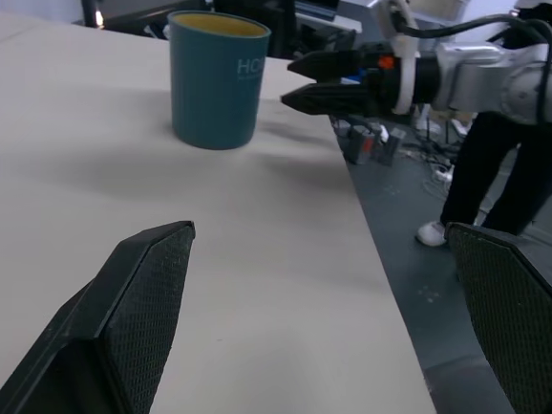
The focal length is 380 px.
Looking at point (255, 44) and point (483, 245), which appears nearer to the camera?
point (483, 245)

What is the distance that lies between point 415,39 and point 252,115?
15.1 centimetres

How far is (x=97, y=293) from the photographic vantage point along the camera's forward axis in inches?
2.53

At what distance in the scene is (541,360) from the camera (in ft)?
0.208

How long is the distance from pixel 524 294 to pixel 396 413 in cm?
11.5

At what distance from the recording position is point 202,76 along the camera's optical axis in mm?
292

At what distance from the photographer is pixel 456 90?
327 mm

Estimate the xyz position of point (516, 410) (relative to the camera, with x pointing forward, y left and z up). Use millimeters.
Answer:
(69, -46, -39)

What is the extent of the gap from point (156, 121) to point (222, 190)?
0.123 meters

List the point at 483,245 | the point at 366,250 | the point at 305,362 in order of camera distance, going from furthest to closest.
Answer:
the point at 366,250 > the point at 305,362 > the point at 483,245

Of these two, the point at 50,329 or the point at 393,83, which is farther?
the point at 393,83

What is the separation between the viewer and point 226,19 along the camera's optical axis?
1.102 ft

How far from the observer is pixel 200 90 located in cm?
29.8

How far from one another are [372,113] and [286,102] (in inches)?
3.26

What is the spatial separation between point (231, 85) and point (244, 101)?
1.9cm

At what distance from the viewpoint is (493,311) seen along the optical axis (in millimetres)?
78

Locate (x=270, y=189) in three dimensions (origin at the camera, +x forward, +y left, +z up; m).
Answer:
(0.287, 0.004, 0.013)

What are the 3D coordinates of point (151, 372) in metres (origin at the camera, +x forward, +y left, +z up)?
(0.073, 0.024, -0.032)

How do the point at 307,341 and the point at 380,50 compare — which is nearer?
the point at 307,341

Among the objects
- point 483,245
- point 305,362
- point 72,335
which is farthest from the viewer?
point 305,362

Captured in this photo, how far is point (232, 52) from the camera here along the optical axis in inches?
11.16

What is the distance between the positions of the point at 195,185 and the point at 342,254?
0.118m

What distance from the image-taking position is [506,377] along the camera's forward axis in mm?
73
